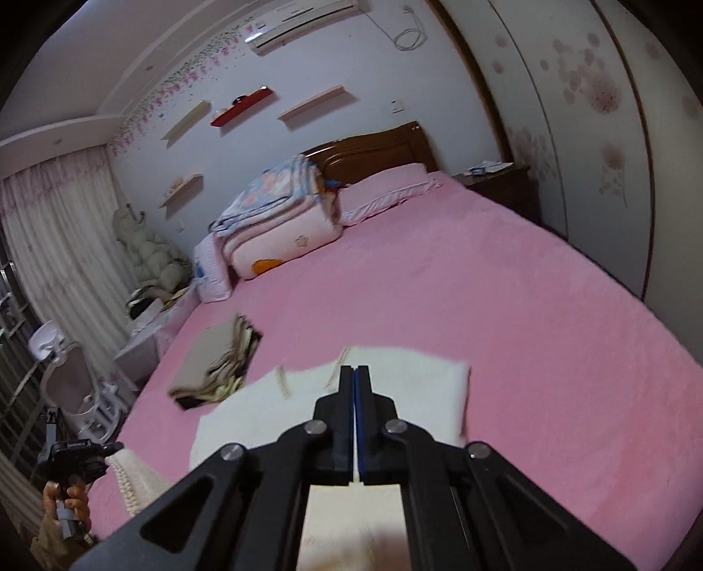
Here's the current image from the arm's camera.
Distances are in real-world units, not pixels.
What's the spatial distance between pixel x=125, y=279 and pixel x=373, y=157?
Just about 2.13 metres.
Report the point-to-point distance between pixel x=166, y=279 and pixel x=306, y=238.
It's about 1.11 metres.
I'd like the distance from the camera to pixel x=373, y=157.
That's 1.51 metres.
How long would a straight line from pixel x=338, y=248 to pixel x=318, y=236 be?
I get 0.16 metres.
What's the depth to pixel x=306, y=238?
The depth is 1.26 metres.
Which is closer to the camera if you compare pixel x=125, y=279 and pixel x=293, y=492?
Going with pixel x=293, y=492.
Which has more distance from the camera: pixel x=318, y=236 or pixel x=166, y=279?
Pixel x=166, y=279 is more distant.
What's the z-distance of pixel x=338, y=248 from the camera?
Maybe 1.16 metres.
